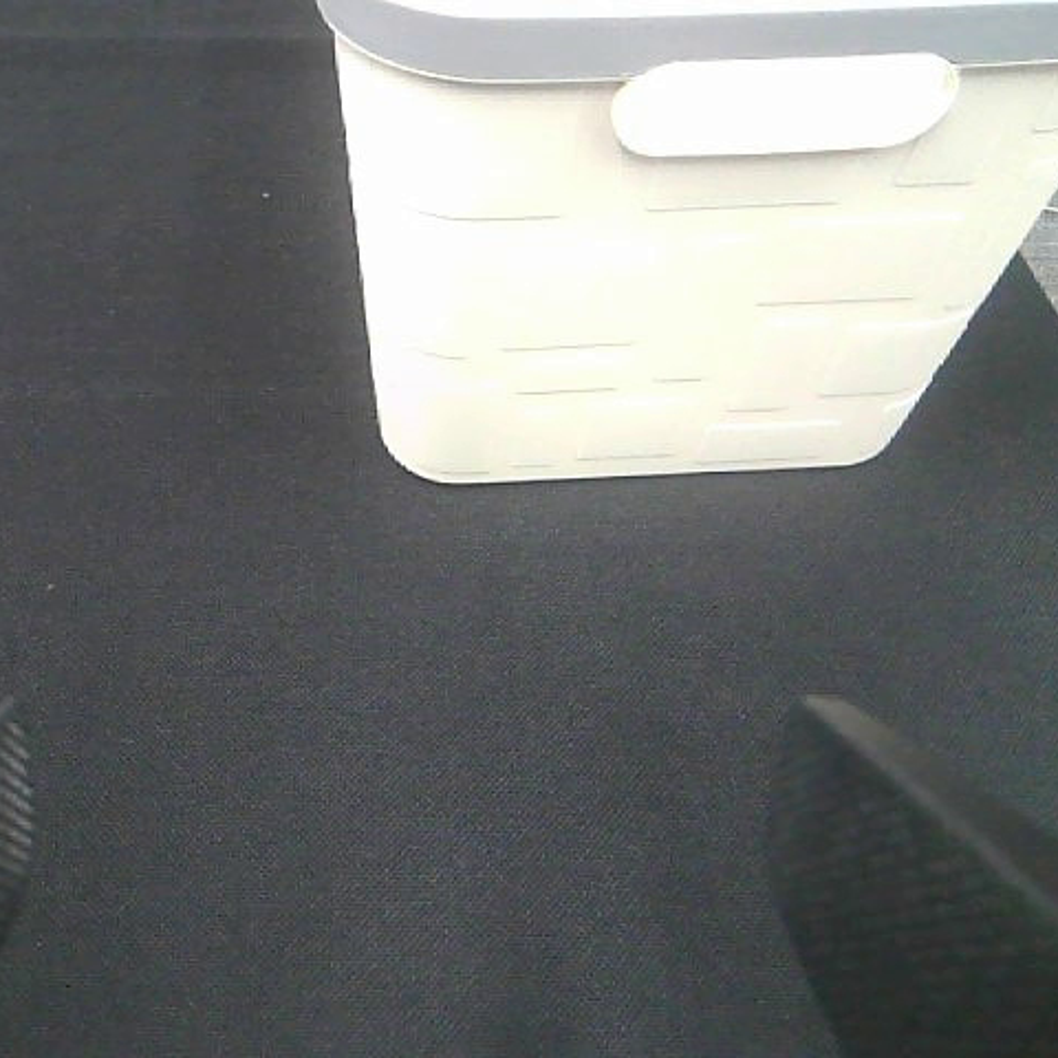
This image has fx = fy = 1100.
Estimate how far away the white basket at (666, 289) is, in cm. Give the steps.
Actual size ≈ 20.9 cm
Edges: (358, 242), (1019, 242)
Size in pixels = 1019 − 358 = 661 px
Distance = focal length × actual size / size in pixels = 1100 × 20.9 / 661 = 34.8 cm
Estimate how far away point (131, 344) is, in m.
0.497
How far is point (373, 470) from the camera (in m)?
0.452
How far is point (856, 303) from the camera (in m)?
0.370
